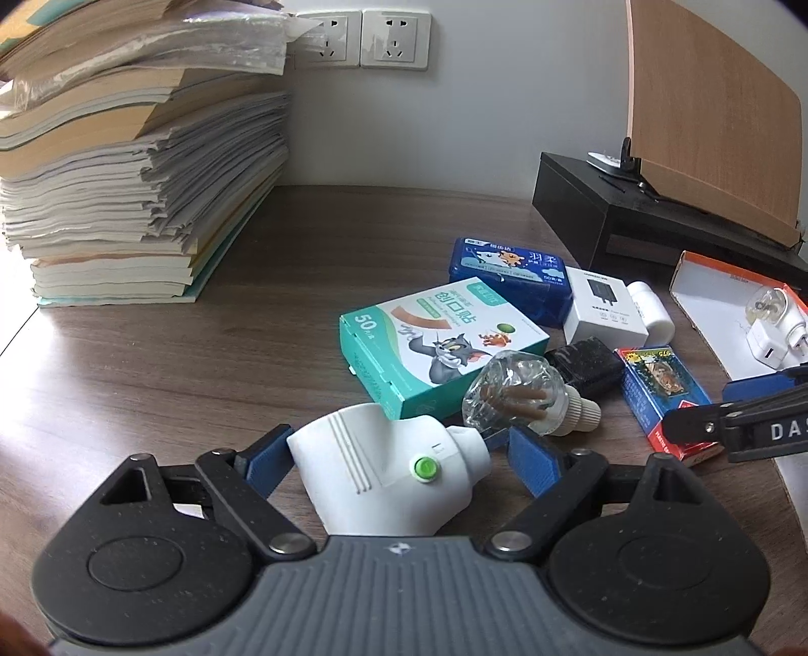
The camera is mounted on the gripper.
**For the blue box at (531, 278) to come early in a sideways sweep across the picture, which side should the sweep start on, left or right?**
right

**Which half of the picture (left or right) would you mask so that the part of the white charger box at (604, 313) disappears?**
right

